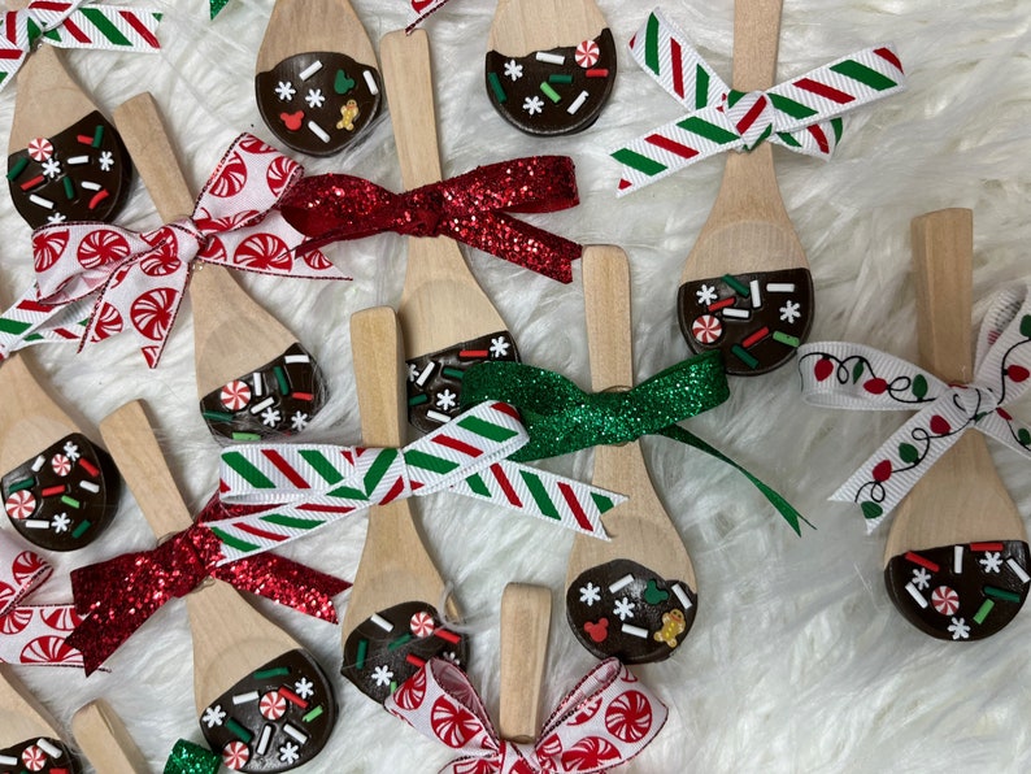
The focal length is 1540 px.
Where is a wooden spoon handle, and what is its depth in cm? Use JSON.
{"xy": [944, 291], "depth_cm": 31.9}
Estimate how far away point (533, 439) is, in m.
0.33
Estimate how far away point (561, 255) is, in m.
0.34
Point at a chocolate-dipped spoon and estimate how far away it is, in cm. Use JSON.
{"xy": [640, 530], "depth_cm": 33.3}
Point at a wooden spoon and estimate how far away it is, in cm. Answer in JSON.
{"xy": [962, 486], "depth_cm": 32.3}
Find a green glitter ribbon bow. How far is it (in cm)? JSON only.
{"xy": [610, 411], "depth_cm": 32.7}
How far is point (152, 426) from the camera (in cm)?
36.7
